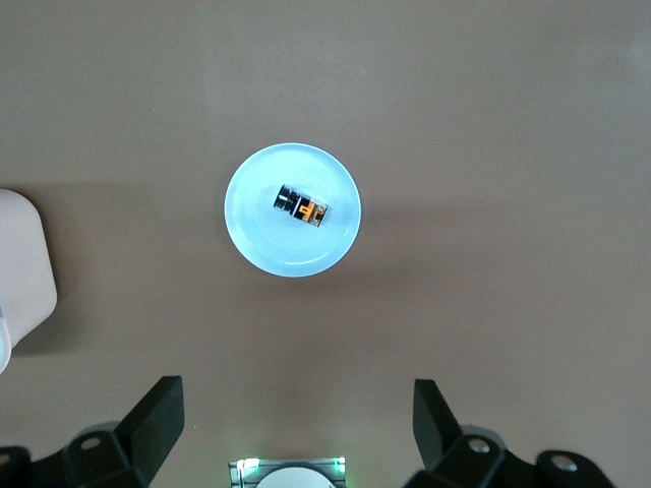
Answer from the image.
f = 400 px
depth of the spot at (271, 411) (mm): 639
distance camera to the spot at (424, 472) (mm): 90
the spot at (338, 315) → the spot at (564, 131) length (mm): 408
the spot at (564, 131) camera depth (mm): 532
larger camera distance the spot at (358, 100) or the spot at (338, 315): spot at (338, 315)
